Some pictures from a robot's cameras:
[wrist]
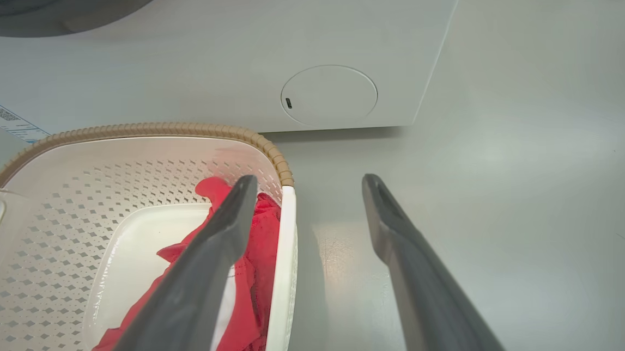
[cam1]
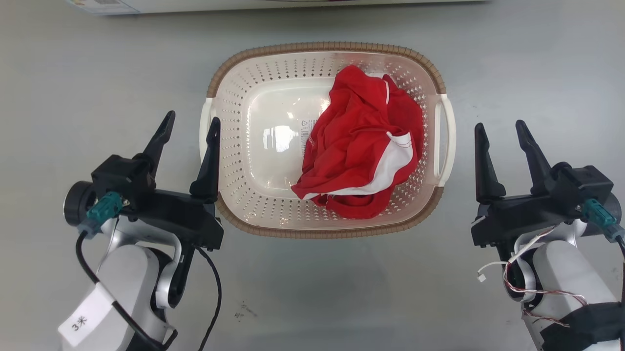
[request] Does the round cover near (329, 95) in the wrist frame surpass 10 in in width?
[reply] no
